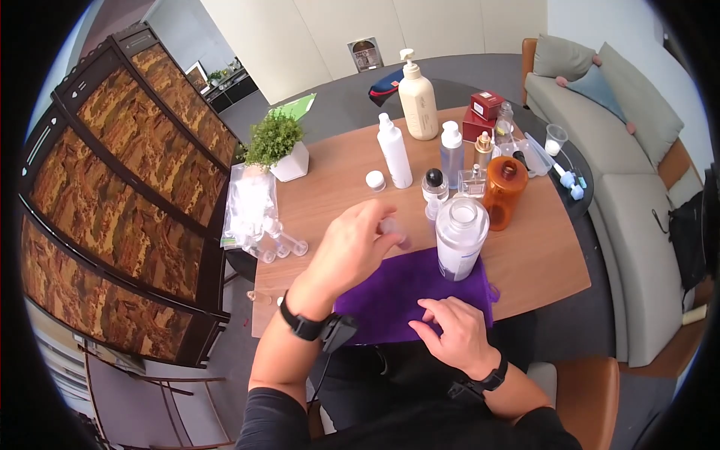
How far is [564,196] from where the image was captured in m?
0.403

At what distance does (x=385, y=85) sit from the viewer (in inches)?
28.26

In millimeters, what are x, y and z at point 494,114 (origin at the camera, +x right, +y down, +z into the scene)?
(303, -260, 453)

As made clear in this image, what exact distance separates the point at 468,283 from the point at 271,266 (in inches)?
17.06

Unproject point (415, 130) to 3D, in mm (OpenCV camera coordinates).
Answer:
(113, -222, 524)

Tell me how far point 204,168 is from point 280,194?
3.397 feet

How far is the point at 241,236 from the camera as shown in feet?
1.445

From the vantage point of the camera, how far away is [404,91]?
0.440m

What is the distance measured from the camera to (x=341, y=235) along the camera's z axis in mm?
266

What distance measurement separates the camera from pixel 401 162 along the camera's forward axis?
446 millimetres

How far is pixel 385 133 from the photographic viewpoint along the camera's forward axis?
38.0 cm

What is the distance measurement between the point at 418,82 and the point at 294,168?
382 mm

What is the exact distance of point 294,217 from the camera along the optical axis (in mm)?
564

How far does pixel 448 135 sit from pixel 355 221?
0.231m

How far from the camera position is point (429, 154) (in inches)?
21.69

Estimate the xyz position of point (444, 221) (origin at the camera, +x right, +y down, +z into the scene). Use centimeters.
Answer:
(8.2, 0.0, 24.3)

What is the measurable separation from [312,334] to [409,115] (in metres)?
0.489
